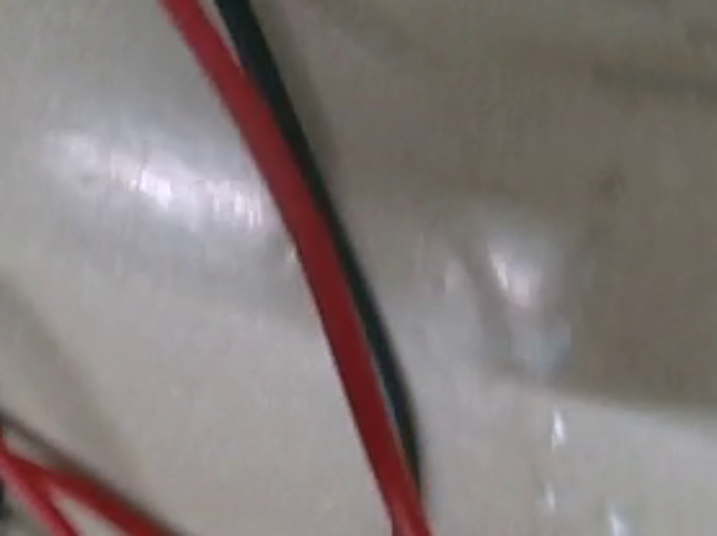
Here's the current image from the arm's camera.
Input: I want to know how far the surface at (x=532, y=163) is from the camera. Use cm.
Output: 10.3 centimeters.
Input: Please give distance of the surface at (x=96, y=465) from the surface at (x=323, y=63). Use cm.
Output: 6.6 centimeters.
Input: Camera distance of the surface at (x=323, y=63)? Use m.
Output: 0.103 meters.
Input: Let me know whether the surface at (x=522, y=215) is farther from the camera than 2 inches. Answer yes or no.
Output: Yes.
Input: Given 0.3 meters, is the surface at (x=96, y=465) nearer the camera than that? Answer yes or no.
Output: Yes.
